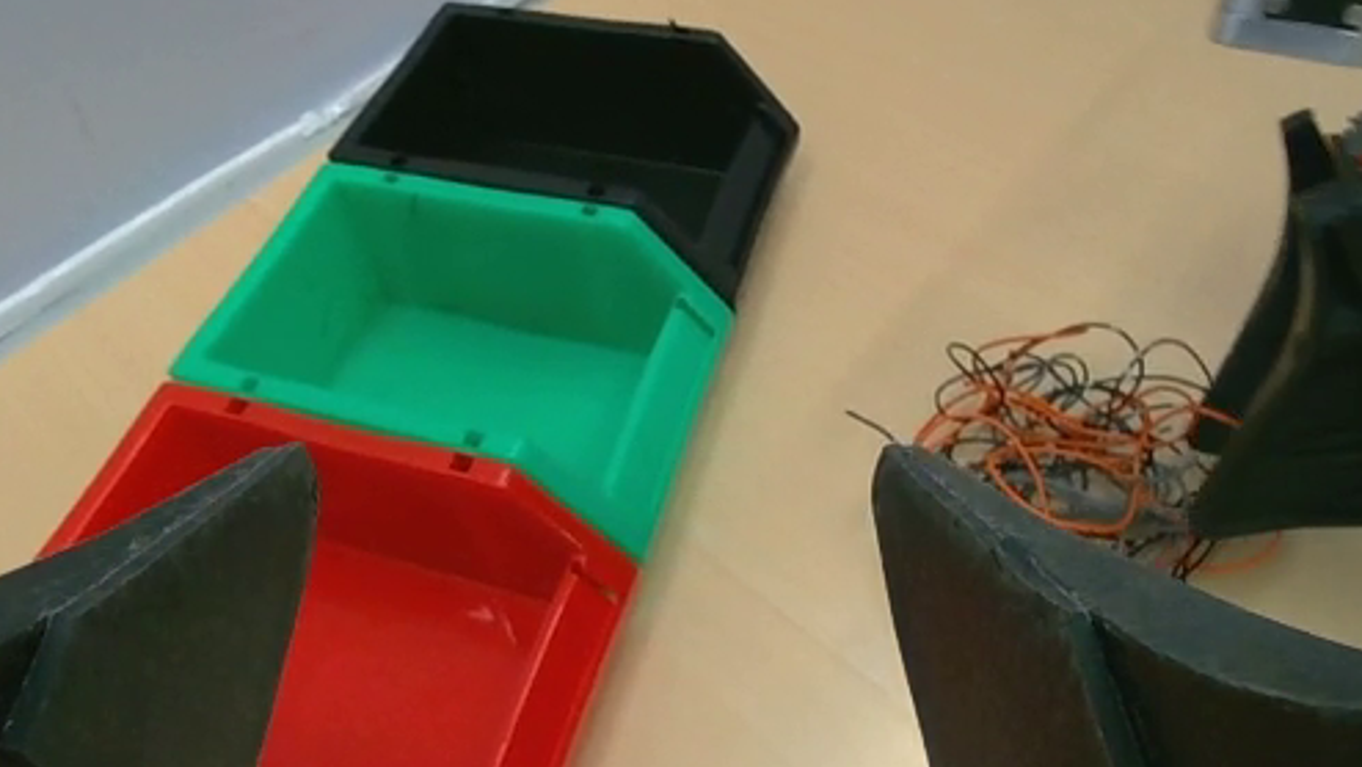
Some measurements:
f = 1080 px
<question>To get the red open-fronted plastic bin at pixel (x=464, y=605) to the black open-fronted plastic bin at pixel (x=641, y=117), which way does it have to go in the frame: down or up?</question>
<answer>up</answer>
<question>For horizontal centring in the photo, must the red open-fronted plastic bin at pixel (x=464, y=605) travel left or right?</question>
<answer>right</answer>
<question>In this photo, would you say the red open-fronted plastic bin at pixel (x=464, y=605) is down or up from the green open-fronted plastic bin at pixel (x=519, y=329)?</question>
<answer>down</answer>
